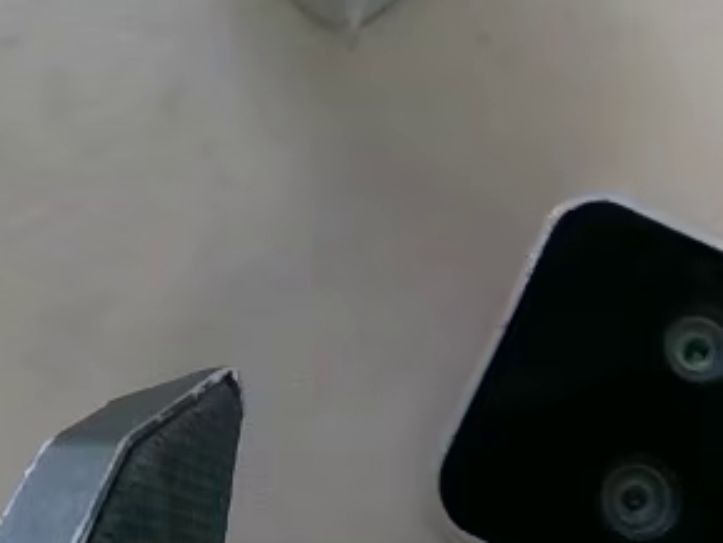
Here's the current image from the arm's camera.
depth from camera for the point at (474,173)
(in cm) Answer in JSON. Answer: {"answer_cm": 13.5}
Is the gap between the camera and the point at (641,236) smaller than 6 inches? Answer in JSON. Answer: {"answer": true}
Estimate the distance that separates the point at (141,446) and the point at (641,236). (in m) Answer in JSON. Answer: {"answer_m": 0.064}
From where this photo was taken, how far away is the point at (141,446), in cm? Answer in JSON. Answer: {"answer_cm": 7.9}
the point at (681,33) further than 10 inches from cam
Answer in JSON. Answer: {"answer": false}
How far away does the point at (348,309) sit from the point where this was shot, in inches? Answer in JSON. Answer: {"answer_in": 5.0}
